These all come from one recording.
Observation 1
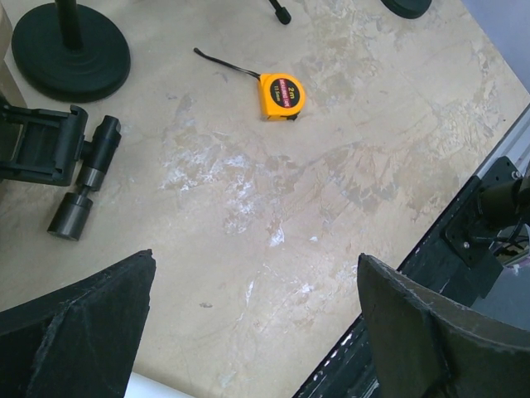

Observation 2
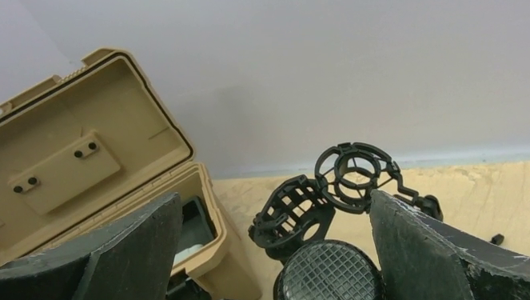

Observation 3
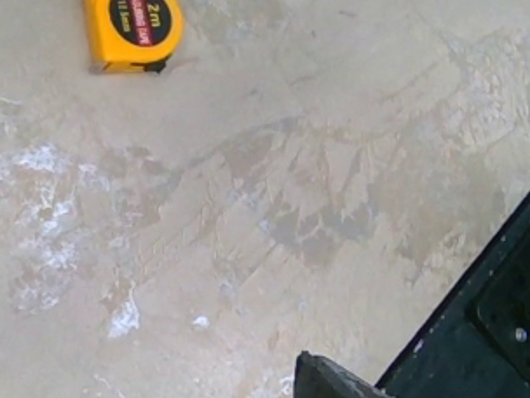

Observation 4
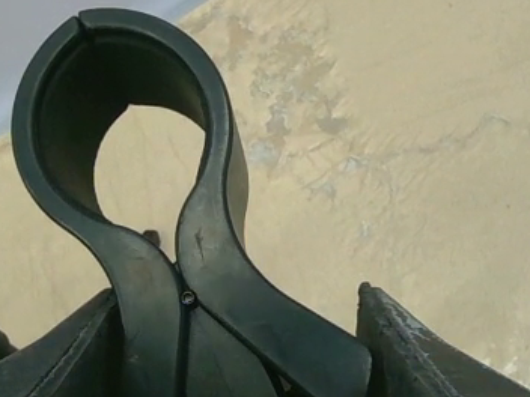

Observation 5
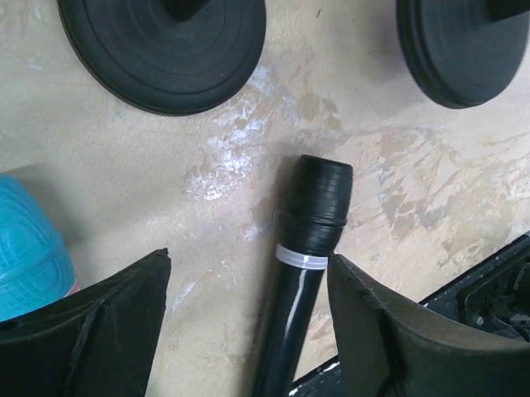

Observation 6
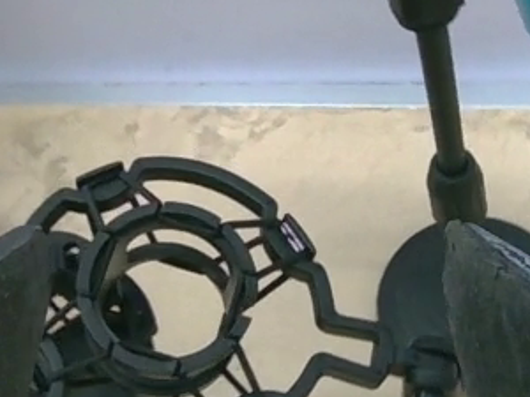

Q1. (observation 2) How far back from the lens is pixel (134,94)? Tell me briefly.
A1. Pixel (134,94) sits about 622 mm away.

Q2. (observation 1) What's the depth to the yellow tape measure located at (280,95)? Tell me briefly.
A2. Looks like 438 mm.

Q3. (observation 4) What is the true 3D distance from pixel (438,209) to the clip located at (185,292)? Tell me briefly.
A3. It comes to 280 mm.

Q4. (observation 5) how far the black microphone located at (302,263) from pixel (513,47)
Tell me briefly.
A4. Estimated: 188 mm.

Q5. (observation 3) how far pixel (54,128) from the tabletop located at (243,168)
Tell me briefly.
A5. The distance is about 122 mm.

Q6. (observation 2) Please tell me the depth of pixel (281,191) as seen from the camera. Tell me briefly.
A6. About 431 mm.

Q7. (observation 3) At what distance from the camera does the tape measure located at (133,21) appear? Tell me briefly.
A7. Somewhere near 438 mm.

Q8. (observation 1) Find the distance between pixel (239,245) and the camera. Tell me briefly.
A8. About 404 mm.

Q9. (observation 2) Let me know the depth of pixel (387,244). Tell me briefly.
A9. Somewhere near 125 mm.

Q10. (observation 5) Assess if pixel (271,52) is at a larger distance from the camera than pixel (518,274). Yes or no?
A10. No

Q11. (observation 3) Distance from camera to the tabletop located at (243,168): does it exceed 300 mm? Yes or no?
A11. Yes

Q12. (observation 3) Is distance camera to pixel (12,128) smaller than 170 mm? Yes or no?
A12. No

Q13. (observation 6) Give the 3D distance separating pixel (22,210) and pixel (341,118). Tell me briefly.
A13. It comes to 252 mm.

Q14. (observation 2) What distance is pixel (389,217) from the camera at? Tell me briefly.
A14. Looks like 124 mm.

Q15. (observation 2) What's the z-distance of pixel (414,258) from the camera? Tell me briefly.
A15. About 102 mm.

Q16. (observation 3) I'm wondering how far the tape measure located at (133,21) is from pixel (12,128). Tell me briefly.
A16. Around 95 mm, point to point.

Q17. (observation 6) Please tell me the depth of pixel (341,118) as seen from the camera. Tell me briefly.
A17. It's about 547 mm away.

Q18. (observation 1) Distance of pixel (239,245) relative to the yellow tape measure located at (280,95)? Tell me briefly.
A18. Close to 189 mm.

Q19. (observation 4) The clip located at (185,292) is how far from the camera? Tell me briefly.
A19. Depth: 121 mm.

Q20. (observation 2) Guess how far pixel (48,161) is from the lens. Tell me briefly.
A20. Around 616 mm.

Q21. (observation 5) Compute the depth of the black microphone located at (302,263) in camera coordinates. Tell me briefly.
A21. 226 mm, roughly.

